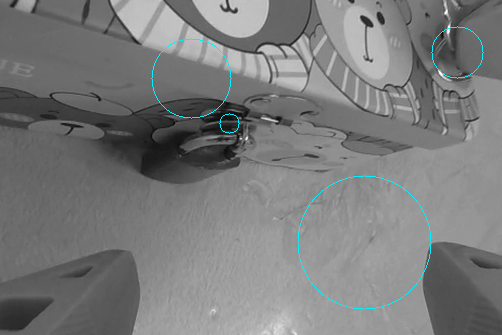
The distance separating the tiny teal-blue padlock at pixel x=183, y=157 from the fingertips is 4.5 centimetres.
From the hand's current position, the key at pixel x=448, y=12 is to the right.
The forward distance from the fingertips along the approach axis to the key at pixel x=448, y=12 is 6.2 centimetres.
